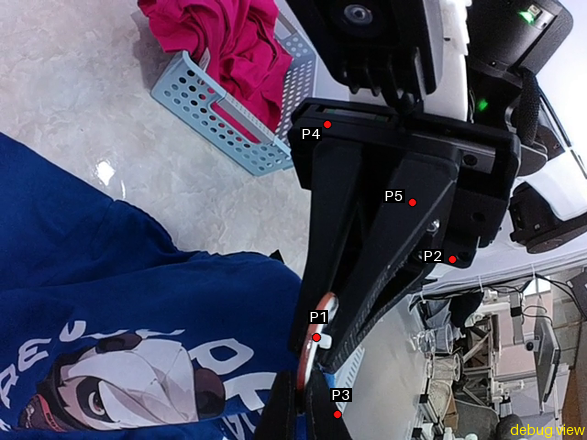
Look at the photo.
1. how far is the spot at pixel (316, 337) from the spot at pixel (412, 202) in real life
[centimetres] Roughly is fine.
5 cm
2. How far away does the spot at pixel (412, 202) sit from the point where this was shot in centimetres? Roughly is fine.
10 cm
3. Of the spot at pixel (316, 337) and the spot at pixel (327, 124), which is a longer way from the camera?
the spot at pixel (327, 124)
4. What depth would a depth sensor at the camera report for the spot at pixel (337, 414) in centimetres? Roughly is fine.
7 cm
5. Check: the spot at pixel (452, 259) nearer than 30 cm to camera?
yes
